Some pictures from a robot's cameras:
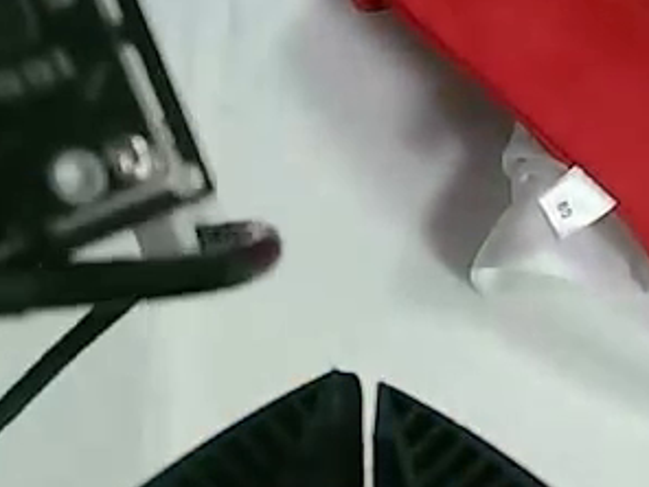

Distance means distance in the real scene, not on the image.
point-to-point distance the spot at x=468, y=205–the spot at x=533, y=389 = 2.4 inches
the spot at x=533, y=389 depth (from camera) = 11.7 inches
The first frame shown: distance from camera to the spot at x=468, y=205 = 11.4 inches
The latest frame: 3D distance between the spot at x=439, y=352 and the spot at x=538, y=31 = 3.9 inches
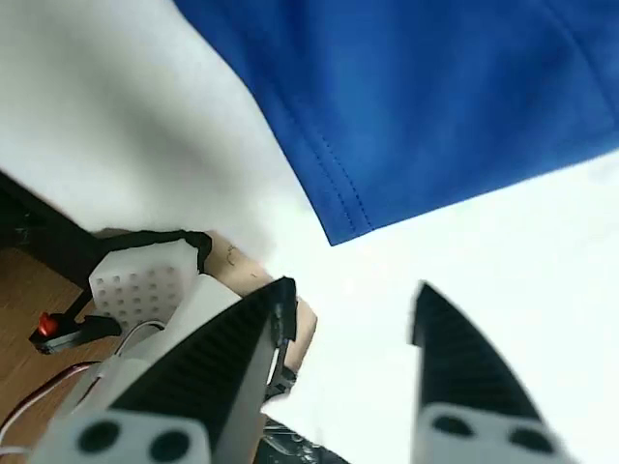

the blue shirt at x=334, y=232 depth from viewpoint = 7.0 inches
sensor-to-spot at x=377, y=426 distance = 10.5 inches
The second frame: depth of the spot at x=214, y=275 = 8.6 inches
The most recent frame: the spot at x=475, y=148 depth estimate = 5.7 inches
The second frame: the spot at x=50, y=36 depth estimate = 6.3 inches
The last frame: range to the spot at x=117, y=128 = 7.0 inches
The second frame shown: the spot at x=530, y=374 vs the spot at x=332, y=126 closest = the spot at x=332, y=126
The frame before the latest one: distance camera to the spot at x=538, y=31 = 9.8 inches
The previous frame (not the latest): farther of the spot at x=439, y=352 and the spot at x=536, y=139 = the spot at x=439, y=352
